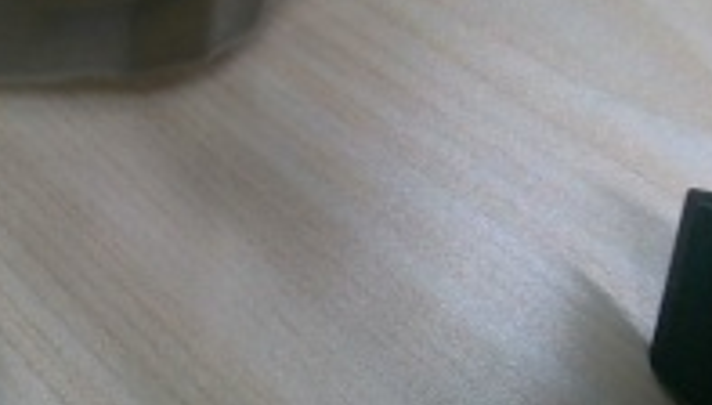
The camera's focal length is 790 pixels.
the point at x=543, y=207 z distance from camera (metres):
0.113
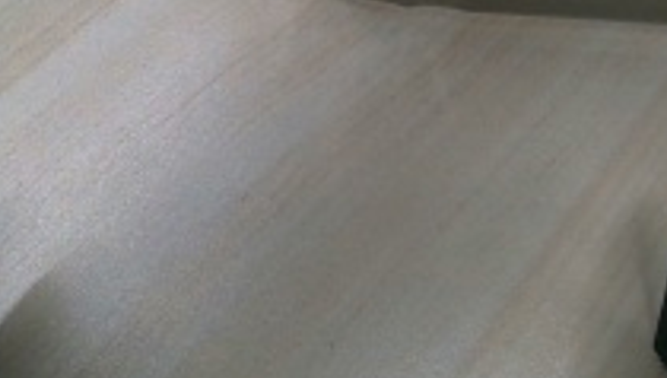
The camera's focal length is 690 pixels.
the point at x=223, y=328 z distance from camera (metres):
0.101
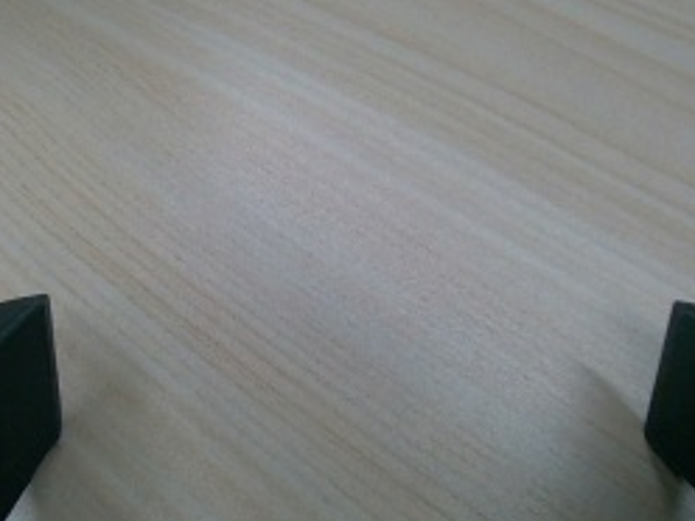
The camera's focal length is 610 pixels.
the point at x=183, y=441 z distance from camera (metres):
0.094
